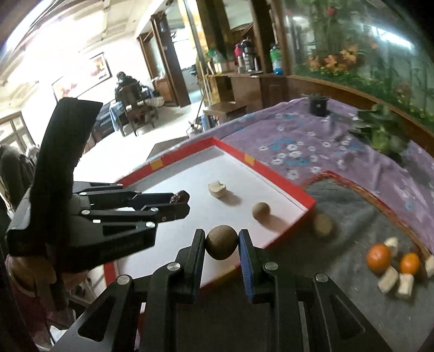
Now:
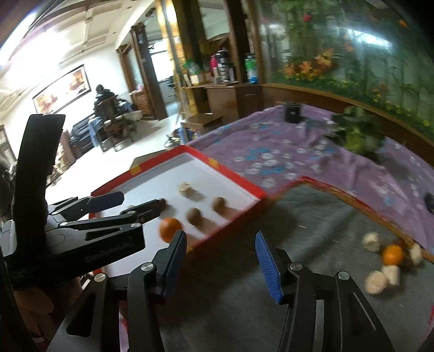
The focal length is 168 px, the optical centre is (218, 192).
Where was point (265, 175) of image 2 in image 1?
[289, 167]
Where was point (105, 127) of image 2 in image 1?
[126, 112]
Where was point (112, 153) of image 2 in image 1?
[133, 137]
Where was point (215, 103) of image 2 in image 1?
[238, 92]
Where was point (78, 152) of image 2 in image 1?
[98, 136]
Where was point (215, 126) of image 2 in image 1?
[238, 114]
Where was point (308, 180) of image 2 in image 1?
[332, 175]
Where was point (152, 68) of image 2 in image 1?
[175, 55]
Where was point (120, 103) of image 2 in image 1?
[142, 89]
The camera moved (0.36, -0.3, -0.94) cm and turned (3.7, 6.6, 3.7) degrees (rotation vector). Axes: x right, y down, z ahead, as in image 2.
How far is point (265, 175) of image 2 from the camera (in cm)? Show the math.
In image 1: (289, 167)
Lens distortion: too large to triangulate
Estimated depth ≈ 30.7 cm
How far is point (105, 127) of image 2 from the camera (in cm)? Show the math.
In image 1: (126, 112)
Lens distortion: too large to triangulate
Estimated depth ≈ 230.8 cm
